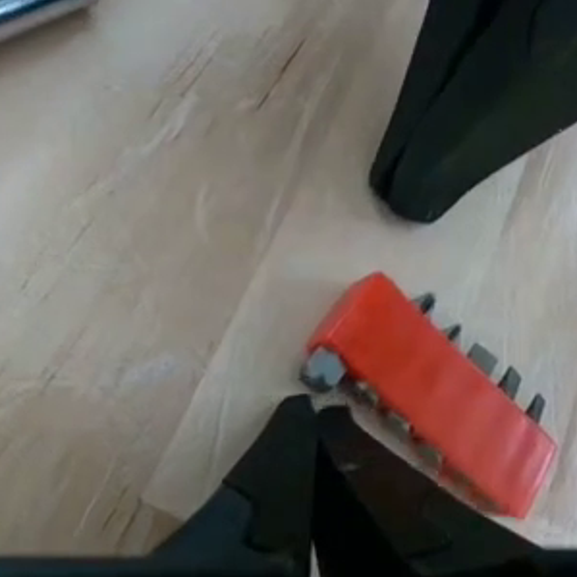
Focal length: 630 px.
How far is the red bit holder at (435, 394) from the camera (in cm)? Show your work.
Physical size ≈ 5.2 cm
Opposite edges: (329, 313), (549, 470)
Size in pixels = √((549 − 329)² + (470 − 313)²) = 270 px
Depth = focal length × physical size ÷ size in pixels = 630 × 5.2 ÷ 270 = 12.1 cm
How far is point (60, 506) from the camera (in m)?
0.10
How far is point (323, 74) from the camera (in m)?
0.13
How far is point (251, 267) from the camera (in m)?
0.12
